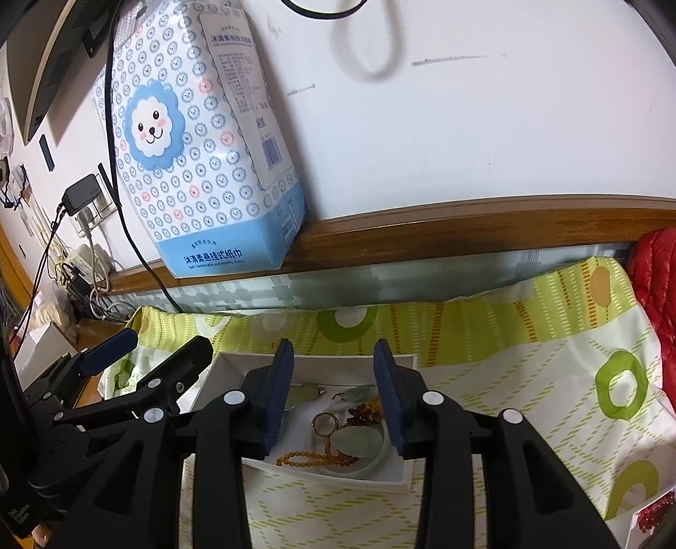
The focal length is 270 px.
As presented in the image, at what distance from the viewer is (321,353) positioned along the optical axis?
25.9cm

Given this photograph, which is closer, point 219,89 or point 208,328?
point 219,89

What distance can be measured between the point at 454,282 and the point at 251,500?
0.925ft

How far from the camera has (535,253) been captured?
0.218 meters

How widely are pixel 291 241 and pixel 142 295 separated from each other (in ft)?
1.277

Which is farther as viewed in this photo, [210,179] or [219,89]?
[210,179]

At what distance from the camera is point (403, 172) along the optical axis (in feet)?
0.743

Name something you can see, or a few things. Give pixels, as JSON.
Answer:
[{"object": "metal ring", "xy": [324, 422]}, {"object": "amber bead string", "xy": [304, 456]}]

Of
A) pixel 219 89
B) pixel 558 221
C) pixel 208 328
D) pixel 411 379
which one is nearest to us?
pixel 411 379

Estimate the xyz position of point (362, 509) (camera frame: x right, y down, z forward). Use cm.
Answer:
(1.8, 16.2, 13.4)

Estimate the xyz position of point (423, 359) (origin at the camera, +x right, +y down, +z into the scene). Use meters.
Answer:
(0.075, 0.074, 0.221)

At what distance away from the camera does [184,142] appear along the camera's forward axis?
0.162 meters

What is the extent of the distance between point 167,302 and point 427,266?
427 mm

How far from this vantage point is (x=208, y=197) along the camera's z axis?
190 mm

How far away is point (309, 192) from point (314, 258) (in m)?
0.066

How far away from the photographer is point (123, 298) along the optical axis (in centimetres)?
45.0

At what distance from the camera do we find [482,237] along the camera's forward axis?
204mm

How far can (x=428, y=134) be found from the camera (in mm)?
201
